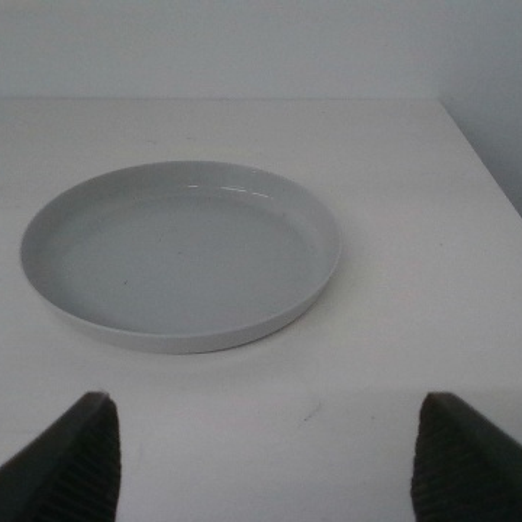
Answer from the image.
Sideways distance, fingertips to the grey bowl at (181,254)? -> Left: 0.042 meters
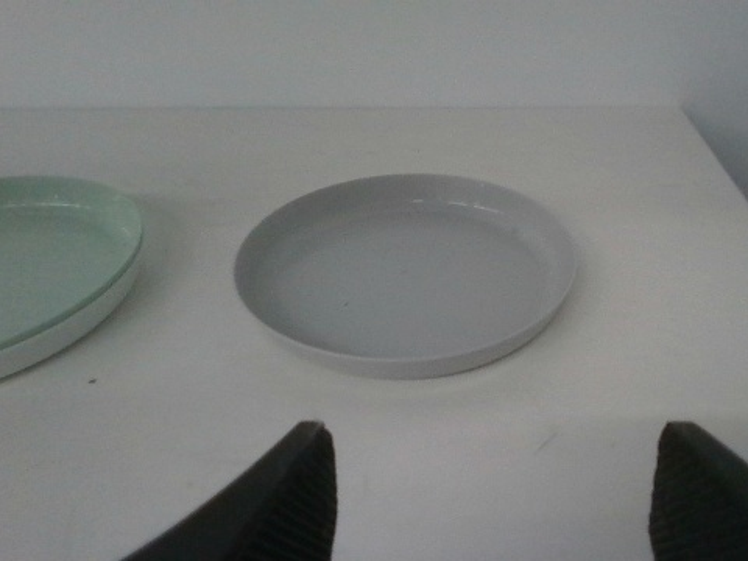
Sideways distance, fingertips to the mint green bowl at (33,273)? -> Left: 0.256 meters
